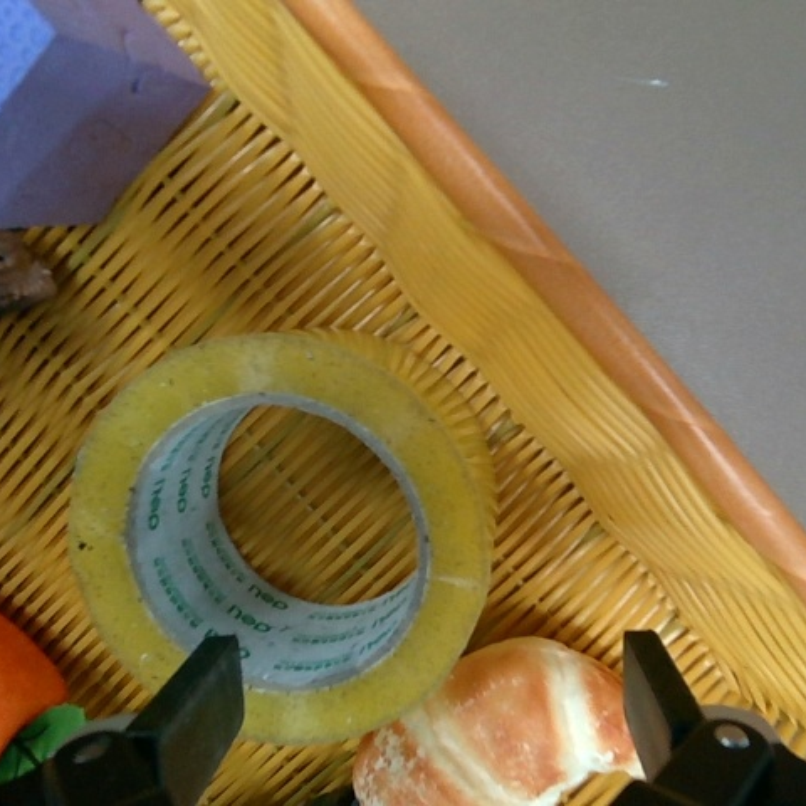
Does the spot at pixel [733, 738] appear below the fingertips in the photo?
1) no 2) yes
2)
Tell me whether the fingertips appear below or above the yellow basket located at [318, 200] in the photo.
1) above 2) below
2)
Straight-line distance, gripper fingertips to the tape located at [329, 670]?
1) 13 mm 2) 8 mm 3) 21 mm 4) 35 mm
4)
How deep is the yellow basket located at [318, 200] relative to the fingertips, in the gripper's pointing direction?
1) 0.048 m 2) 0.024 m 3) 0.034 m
1)
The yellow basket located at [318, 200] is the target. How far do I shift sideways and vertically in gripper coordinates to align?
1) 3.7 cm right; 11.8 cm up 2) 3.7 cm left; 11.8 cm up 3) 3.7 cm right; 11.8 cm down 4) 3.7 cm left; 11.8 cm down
2)
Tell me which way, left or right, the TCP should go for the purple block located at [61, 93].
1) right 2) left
2)
